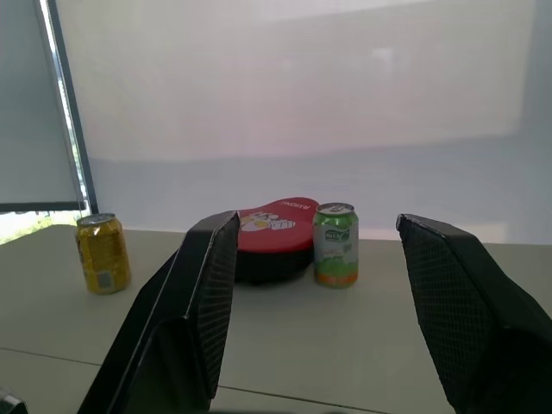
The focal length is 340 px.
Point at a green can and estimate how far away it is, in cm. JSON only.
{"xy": [336, 220], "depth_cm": 45.8}
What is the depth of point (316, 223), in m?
0.471
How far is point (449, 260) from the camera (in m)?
0.073
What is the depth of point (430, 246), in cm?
8.2
